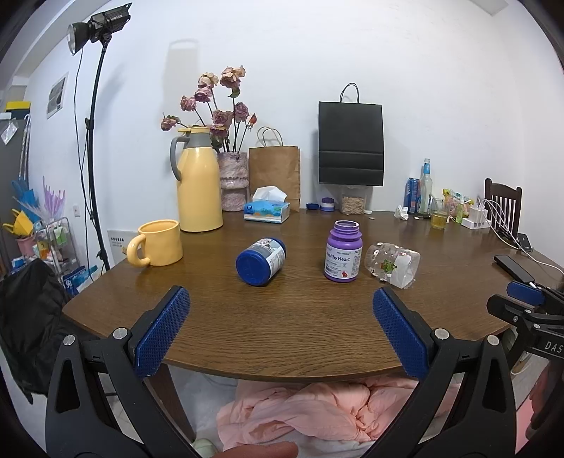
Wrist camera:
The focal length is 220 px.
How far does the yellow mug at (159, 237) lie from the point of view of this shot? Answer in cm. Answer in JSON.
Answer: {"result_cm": 38.8}
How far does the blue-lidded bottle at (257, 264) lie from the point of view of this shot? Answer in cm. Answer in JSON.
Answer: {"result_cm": 33.9}
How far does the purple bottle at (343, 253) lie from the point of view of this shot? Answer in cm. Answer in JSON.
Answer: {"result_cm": 34.8}
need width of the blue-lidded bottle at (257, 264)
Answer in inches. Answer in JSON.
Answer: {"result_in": 2.4}
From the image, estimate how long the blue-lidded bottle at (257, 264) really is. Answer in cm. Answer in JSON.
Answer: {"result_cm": 9.7}
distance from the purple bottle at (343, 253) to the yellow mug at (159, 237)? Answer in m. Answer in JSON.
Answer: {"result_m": 0.350}
